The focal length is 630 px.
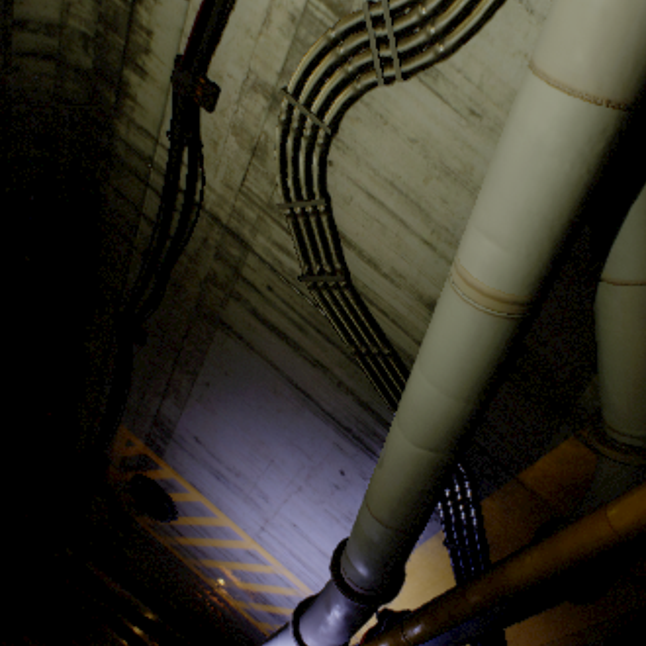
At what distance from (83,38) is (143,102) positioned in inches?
25.8

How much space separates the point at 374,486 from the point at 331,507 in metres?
2.60

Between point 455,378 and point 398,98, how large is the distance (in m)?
1.89

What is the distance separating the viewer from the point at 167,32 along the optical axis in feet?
16.0

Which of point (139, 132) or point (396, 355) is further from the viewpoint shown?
point (139, 132)

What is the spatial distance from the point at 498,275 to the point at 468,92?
4.85 ft

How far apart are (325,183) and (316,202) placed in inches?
6.1

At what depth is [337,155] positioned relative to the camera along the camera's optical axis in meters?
4.55

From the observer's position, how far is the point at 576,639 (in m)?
5.49

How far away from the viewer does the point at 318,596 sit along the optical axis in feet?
18.7

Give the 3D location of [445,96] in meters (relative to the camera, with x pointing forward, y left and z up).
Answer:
(3.93, -0.76, 1.35)

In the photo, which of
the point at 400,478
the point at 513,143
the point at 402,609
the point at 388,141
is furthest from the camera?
the point at 402,609

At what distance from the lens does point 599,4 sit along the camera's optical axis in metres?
2.22

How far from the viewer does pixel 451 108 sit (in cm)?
394

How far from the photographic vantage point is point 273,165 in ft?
16.1

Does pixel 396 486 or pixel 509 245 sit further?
pixel 396 486

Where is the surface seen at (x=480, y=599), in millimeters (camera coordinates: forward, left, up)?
(4295, -1154, -2019)

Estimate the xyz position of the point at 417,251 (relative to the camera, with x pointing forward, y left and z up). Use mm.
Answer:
(4538, -701, 492)

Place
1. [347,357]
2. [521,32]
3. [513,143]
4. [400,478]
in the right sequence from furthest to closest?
[347,357]
[400,478]
[521,32]
[513,143]

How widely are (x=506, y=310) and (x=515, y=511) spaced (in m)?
2.89

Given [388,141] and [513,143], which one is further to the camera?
[388,141]

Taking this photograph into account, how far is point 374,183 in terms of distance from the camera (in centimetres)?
448

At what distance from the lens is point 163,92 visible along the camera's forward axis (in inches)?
204
